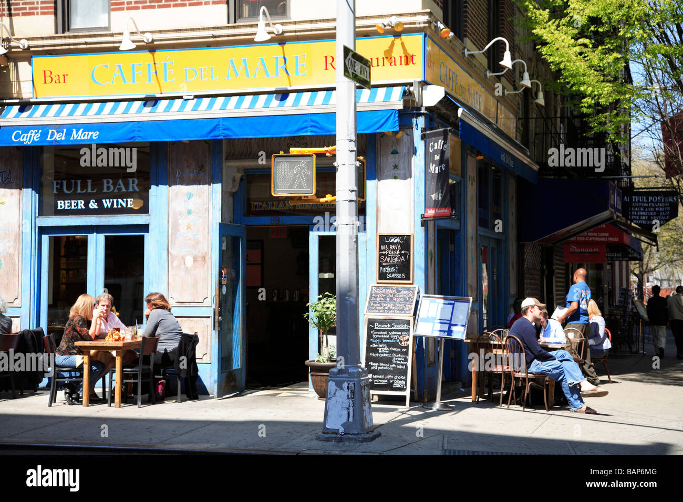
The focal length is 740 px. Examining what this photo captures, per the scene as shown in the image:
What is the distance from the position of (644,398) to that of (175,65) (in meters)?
8.74

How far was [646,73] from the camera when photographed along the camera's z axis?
14117mm

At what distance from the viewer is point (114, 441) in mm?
7711

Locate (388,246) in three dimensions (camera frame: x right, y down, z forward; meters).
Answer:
(0.67, -0.07, 10.61)

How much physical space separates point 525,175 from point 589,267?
13.0 m

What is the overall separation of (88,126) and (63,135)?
15.1 inches

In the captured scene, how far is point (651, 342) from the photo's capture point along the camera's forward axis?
24.7 metres

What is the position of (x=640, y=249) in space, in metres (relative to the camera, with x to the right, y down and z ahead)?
(10.10, -0.06, 25.19)

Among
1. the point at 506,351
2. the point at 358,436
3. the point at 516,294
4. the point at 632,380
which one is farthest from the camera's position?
the point at 516,294

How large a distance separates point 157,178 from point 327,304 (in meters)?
3.31

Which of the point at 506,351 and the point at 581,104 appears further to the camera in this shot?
the point at 581,104

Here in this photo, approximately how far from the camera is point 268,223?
11.6 metres

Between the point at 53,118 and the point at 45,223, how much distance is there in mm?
1715

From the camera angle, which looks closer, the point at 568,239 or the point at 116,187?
the point at 116,187

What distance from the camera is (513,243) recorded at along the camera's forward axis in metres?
16.4

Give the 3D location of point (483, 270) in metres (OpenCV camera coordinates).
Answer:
(2.63, 0.36, 13.83)

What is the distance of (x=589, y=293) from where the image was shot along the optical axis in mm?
13297

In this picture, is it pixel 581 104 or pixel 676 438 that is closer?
pixel 676 438

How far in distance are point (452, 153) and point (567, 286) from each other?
12993 millimetres

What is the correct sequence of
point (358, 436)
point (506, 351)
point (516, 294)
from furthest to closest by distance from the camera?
point (516, 294) → point (506, 351) → point (358, 436)

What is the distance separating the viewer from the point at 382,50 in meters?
10.8

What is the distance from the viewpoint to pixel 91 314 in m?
10.5

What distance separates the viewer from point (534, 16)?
15.8 m
